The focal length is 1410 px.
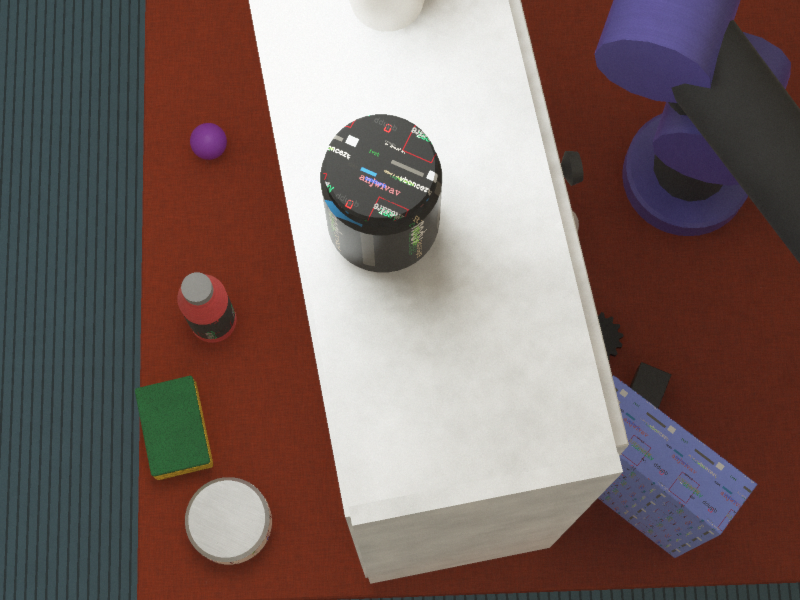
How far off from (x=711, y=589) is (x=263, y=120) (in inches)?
47.03

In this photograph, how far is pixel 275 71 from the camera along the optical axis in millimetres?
1036

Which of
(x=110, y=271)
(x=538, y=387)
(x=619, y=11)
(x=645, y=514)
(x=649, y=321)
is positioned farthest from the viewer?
(x=110, y=271)

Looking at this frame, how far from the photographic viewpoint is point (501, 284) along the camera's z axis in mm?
991

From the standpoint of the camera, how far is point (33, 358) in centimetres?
241.2

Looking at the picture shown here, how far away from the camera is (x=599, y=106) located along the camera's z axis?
157.1 centimetres

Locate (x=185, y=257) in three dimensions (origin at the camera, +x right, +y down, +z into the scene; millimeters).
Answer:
(-232, -46, 1525)

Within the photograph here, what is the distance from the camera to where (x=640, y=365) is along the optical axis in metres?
1.459

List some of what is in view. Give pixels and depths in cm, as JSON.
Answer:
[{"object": "box", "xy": [671, 480], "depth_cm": 123.9}, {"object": "can", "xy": [228, 520], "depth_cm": 141.3}]

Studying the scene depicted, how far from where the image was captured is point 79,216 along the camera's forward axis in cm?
248.1

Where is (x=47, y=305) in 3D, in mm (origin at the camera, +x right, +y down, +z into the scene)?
(-609, 9, 2437)

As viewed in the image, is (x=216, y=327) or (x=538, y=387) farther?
(x=216, y=327)

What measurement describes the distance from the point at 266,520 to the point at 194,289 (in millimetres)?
243

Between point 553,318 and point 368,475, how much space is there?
16.9cm

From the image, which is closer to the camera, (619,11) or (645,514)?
(619,11)

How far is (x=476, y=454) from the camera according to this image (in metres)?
0.959

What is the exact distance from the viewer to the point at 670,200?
1503 millimetres

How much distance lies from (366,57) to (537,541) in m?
0.532
